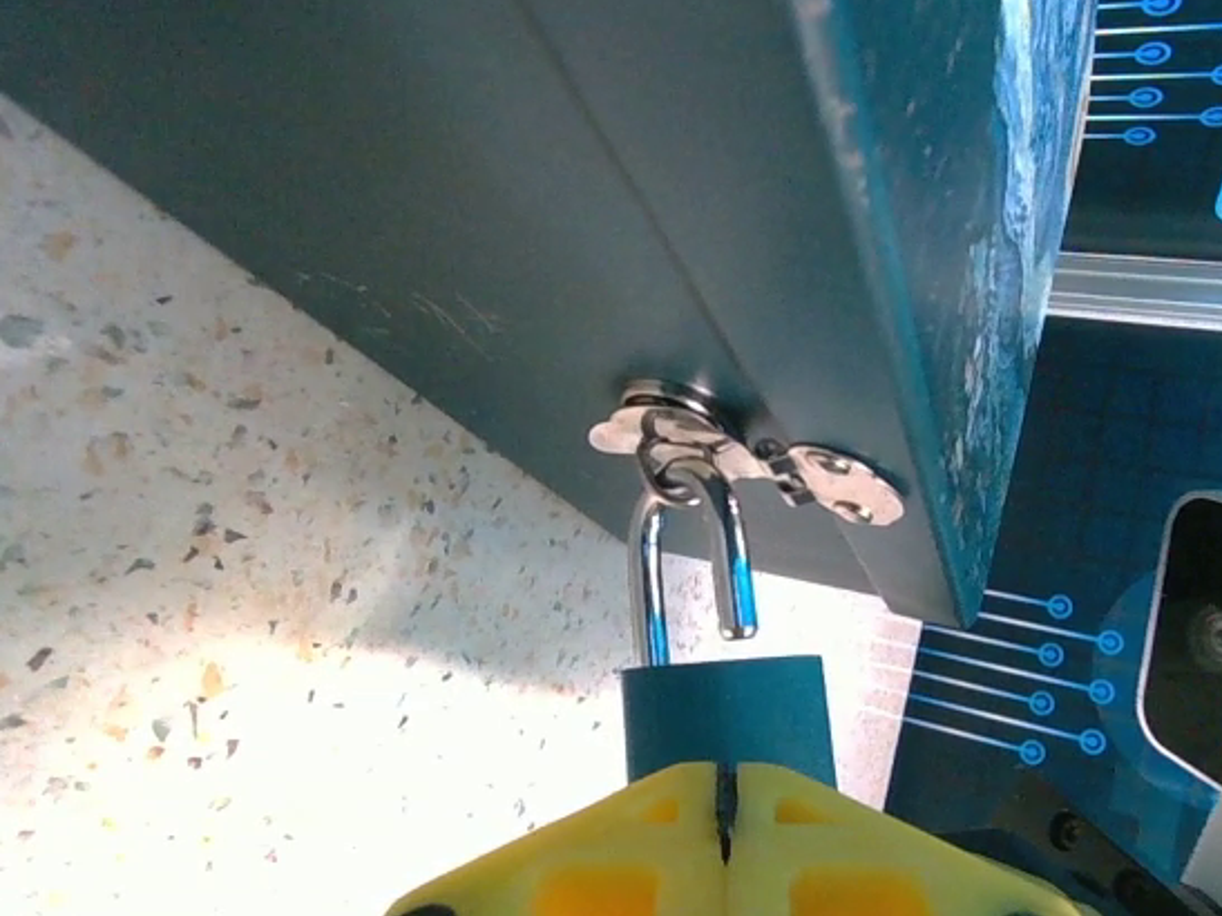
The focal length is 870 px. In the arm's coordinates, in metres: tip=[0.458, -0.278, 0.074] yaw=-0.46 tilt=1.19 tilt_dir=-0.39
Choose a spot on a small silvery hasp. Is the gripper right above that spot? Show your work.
Small silvery hasp: pixel (760, 463)
Spot straight below the gripper: (304, 685)
Error right in the picture ≈ 0.018 m
Error up in the picture ≈ 0.033 m
Picture right, in the arm's axes = (cos(yaw), sin(yaw)) = (cos(-0.46), sin(-0.46)) = (0.896, -0.444)
Picture up, in the arm's axes = (-sin(yaw), cos(yaw)) = (0.444, 0.896)
Move = error right × picture right + error up × picture up = 0.018 × (0.896, -0.444) + 0.033 × (0.444, 0.896) = (0.031, 0.022) m
Goal = tip + move = (0.458, -0.278) + (0.031, 0.022) = (0.489, -0.256) m
Distance to move = √(0.031² + 0.022²) = 0.038 m
Lined up (within 0.02 m)? 0.038 ≥ 0.02, so no
